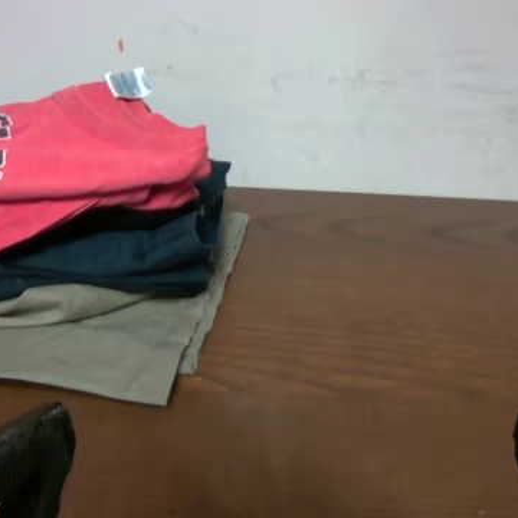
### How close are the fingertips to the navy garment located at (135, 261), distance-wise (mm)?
around 271 mm

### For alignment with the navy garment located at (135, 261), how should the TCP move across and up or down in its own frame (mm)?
left: 117 mm / down: 77 mm

